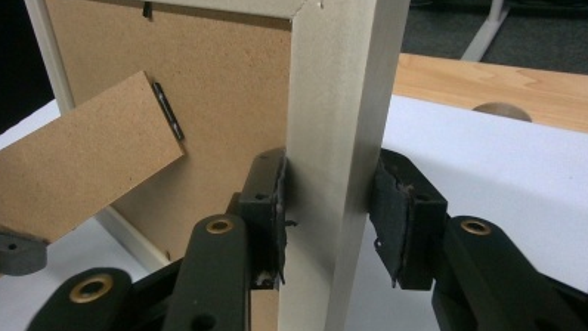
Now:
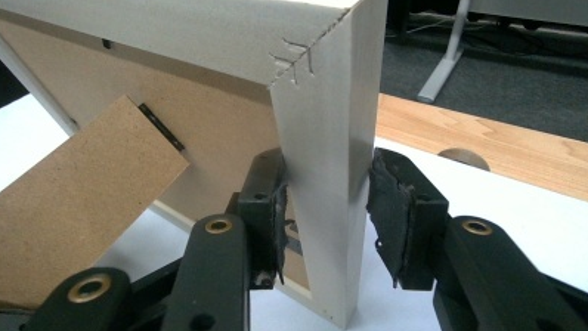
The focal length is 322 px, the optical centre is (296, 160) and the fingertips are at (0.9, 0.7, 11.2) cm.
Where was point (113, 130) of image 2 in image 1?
[124, 102]
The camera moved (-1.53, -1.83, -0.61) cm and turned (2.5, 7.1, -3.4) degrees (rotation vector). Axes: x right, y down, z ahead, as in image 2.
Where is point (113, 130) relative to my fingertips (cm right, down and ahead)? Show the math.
Match in image 1: (124, 102)
Lens distortion: small
With the camera's turn undone = (124, 102) rotated by (-2.5, -7.1, 3.4) degrees = (74, 100)
Parallax in x = 74 − 113 = -39 px
Pixels from centre = 74 − 296 = -222 px
Depth = (focal length × move right − pixels from centre × move ahead) ÷ parallax = (322 × (-1.53) − (-222) × (-0.61)) ÷ (-39) = (-492.66 − 135.42) ÷ (-39) = -628.08 ÷ (-39) = 16.1 cm
Right of the camera = (x − centre x) × depth ÷ focal length = (113 − 296) × 16.1 ÷ 322 = -9.2 cm
Down from the camera = (y − centre y) × depth ÷ focal length = (130 − 160) × 16.1 ÷ 322 = -1.5 cm
From the fingertips = (right, down, depth) − fingertips = (-9.2, -1.5, 16.1) − (0.9, 0.7, 11.2) = (-10.1, -2.2, 4.9) cm
Is that point where the fingertips would close? no
